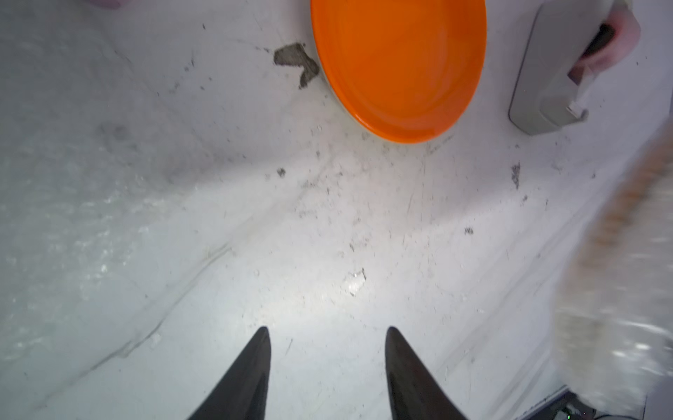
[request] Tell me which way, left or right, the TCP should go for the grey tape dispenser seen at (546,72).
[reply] Right
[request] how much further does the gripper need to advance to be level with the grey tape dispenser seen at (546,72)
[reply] 19.1cm
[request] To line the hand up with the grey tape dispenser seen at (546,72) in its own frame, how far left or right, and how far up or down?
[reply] 20.4cm to the right, 9.3cm up
